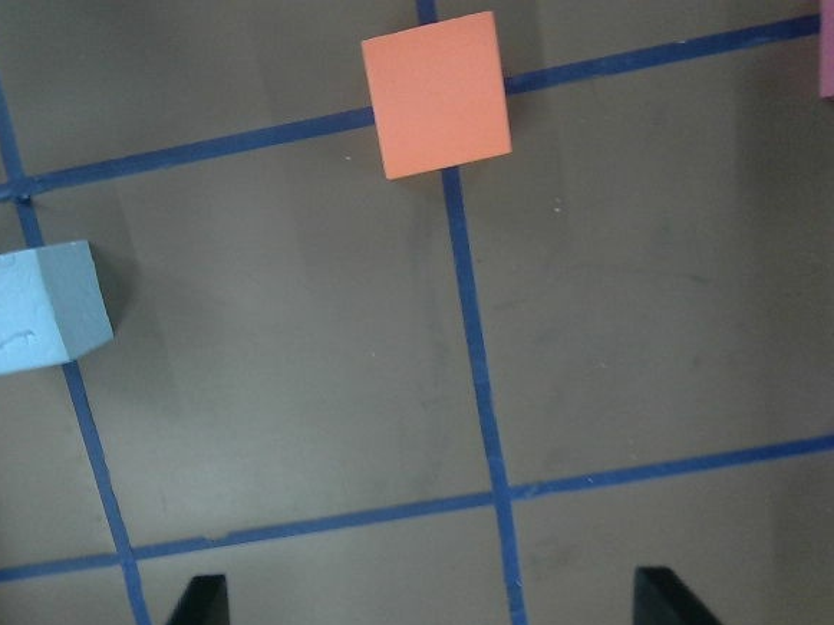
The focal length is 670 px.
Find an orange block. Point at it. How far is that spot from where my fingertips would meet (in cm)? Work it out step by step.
Where the fingertips would meet: pixel (426, 585), depth ≈ 16.0 cm
Orange block: pixel (437, 89), depth ≈ 31.3 cm
Forward = object depth − fingertip depth = 31.3 − 16.0 = 15.3 cm
Right of the fingertips ≈ 1.6 cm
Down from the fingertips ≈ -17.7 cm
Straight-line distance = √(forward² + right² + down²) = √(15.3² + 1.6² + (-17.7)²) = 23.5 cm
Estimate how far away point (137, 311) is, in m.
0.395
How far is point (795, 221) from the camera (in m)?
0.371
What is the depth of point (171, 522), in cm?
42.6
